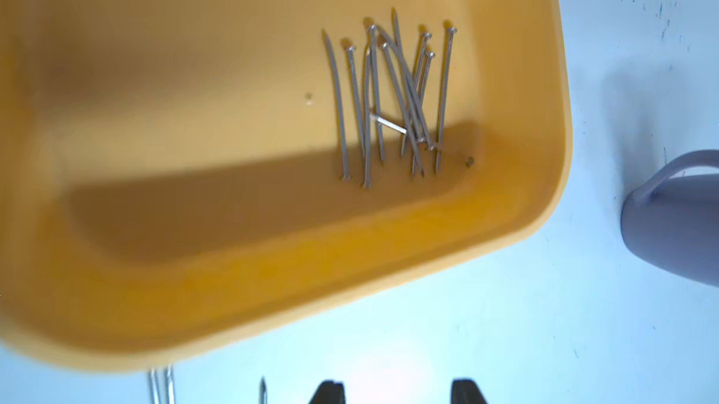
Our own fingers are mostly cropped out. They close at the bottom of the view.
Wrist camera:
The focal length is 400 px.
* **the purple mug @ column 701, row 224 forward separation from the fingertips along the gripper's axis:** 16.9 centimeters
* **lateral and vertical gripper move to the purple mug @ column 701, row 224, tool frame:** 20.8 centimeters to the right, 6.7 centimeters down
